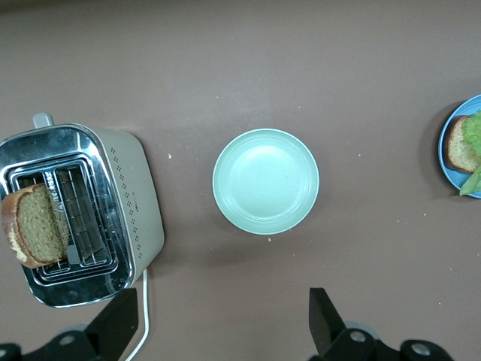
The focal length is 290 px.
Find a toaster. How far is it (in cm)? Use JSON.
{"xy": [94, 172], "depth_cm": 38.0}
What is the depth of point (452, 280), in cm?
58.8
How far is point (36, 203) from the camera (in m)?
0.373
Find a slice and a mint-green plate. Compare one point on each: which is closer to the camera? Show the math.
Slice: at (37, 238), depth ≈ 36.7 cm
Mint-green plate: at (266, 173), depth ≈ 55.6 cm
Depths: 36.7 < 55.6
Answer: slice
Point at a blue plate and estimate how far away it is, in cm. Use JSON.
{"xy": [456, 177], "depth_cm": 55.2}
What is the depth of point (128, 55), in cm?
53.8
